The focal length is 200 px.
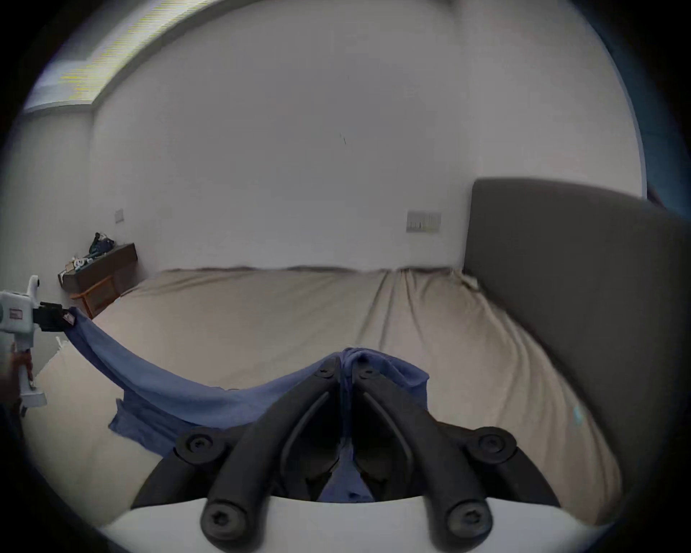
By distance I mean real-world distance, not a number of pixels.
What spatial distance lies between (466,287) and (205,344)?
1.042 metres

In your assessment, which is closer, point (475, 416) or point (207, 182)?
point (475, 416)

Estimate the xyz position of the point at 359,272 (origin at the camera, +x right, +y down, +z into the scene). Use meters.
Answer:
(0.072, -0.024, 1.018)

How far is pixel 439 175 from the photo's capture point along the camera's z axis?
847 millimetres

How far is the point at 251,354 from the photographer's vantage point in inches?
19.31

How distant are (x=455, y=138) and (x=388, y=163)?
1.264 feet

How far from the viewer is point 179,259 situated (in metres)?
1.062

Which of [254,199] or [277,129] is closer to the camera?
[277,129]

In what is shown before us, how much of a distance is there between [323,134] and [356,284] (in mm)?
709

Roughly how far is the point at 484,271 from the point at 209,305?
1183mm

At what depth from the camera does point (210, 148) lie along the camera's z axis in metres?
0.797

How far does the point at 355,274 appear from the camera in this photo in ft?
3.235

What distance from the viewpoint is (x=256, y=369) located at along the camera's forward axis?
442 mm

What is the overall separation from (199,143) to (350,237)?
100.8 centimetres

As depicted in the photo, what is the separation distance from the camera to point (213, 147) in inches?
31.39

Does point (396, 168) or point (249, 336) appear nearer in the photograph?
point (249, 336)

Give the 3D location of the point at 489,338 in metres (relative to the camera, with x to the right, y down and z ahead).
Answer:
(0.443, 0.188, 0.511)

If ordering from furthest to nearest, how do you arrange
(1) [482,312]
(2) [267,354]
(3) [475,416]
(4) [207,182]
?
(4) [207,182] → (1) [482,312] → (2) [267,354] → (3) [475,416]

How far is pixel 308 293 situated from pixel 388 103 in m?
0.948

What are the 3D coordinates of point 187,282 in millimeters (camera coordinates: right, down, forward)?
(-862, 27, 904)

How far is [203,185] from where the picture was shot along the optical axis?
2.886ft

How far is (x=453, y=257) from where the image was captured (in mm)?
1015

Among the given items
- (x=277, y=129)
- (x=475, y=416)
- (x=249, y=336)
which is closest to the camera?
(x=475, y=416)
